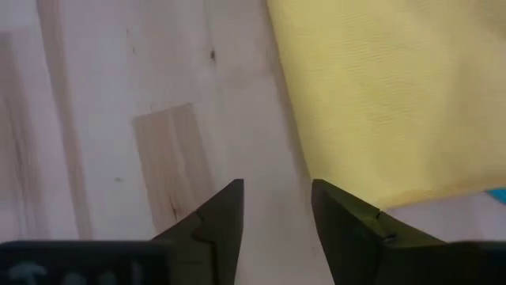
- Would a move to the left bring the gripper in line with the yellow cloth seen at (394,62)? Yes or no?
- No.
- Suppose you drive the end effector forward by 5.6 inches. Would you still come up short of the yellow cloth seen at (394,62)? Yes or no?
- No.
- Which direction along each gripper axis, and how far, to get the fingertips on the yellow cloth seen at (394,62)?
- 2.9 inches right; 1.9 inches up; 2.5 inches forward.
